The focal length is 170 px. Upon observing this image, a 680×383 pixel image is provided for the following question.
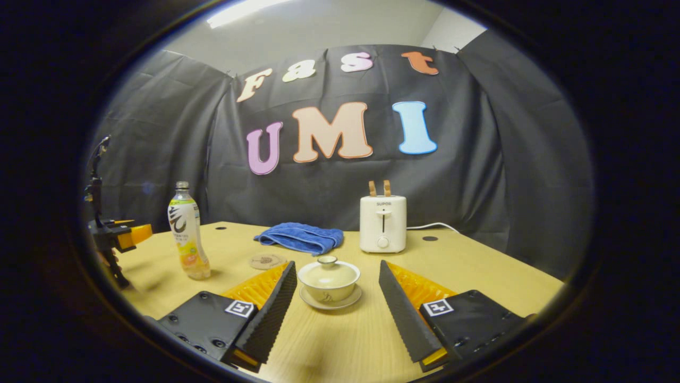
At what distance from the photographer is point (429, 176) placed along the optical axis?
0.697 metres

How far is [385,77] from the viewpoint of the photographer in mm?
727

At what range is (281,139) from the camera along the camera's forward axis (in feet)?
2.881

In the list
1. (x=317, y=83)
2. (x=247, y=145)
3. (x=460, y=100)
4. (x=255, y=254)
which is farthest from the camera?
(x=247, y=145)

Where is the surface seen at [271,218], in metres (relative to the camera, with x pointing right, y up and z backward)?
(-0.402, -0.151, -0.926)

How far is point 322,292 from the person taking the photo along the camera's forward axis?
0.657 ft

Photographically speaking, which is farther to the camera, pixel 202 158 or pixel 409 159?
pixel 202 158

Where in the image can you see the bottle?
(187, 239)

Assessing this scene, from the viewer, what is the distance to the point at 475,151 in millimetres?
605

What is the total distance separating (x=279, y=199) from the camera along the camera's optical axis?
906 millimetres

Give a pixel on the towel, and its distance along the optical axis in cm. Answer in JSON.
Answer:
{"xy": [300, 237], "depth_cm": 52.1}

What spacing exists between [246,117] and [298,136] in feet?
1.679

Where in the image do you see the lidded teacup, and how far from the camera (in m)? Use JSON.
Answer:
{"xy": [329, 279], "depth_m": 0.213}

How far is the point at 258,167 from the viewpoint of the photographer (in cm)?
92.9

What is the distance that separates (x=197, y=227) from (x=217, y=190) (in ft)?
2.806

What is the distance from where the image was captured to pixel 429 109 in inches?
26.80

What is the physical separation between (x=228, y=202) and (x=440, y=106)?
1.389 metres

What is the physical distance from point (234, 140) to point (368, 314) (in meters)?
1.266

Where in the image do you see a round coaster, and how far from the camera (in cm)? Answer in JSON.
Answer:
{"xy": [267, 260], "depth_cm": 39.1}

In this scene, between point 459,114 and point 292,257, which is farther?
point 459,114

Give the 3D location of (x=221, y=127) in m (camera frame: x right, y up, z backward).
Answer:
(-0.864, 0.560, -0.922)
